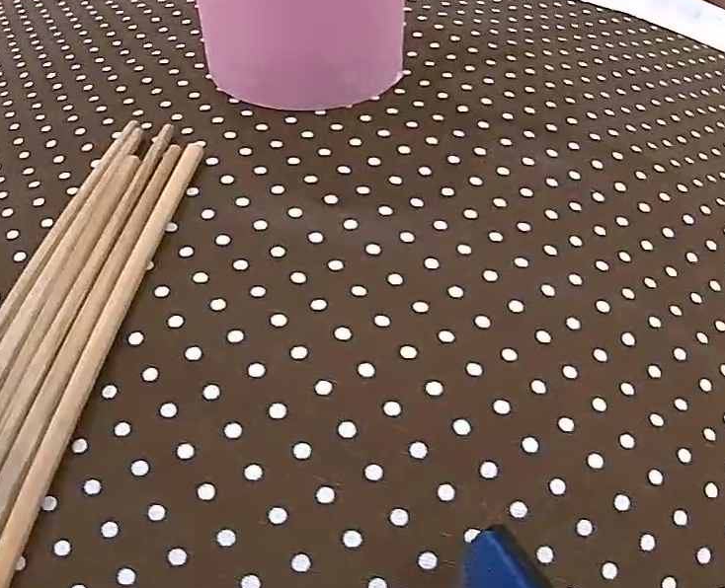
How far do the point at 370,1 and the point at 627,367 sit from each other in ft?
0.479

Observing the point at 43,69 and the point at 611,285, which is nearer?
the point at 611,285

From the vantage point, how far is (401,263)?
175 millimetres

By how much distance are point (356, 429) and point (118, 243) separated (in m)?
0.091

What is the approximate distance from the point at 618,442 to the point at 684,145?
0.151 meters

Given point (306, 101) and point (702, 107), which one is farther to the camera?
point (702, 107)

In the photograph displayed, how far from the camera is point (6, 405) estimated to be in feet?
0.440

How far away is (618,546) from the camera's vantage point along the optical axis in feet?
0.409

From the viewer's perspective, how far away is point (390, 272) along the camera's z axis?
0.567 ft

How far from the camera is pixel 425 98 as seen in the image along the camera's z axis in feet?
0.761

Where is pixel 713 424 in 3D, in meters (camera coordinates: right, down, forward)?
(0.099, 0.031, 0.146)

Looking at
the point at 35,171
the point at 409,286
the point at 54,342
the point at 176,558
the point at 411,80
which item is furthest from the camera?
the point at 411,80

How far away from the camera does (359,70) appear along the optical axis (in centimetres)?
21.9

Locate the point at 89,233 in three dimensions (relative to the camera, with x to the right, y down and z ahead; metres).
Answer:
(-0.082, -0.020, 0.173)

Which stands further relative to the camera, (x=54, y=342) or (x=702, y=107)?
(x=702, y=107)

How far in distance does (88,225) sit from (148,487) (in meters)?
0.090

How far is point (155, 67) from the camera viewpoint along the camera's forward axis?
24.4 cm

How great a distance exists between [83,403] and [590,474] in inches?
4.97

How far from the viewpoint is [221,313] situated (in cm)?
16.0

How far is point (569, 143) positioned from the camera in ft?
0.717

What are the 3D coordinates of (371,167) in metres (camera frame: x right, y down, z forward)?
(0.004, -0.042, 0.202)

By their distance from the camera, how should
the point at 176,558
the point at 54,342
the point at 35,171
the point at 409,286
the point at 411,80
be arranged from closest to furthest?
the point at 176,558 < the point at 54,342 < the point at 409,286 < the point at 35,171 < the point at 411,80

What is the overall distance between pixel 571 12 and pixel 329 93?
7.07 inches
